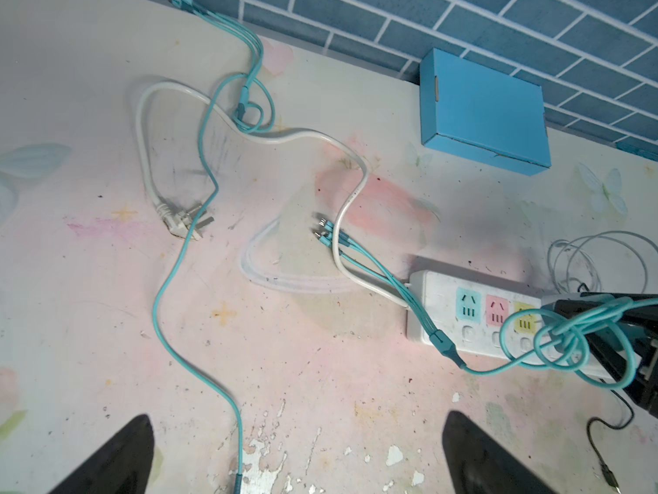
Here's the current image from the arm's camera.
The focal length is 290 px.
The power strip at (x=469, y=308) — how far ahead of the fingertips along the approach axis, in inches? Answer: 8 inches.
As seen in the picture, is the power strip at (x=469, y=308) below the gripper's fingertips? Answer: No.
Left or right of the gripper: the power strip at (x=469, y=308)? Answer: Right.
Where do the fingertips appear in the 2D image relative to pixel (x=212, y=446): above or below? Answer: Above.
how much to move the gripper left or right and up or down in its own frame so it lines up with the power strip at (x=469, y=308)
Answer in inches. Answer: Right by 8 inches / down by 5 inches.
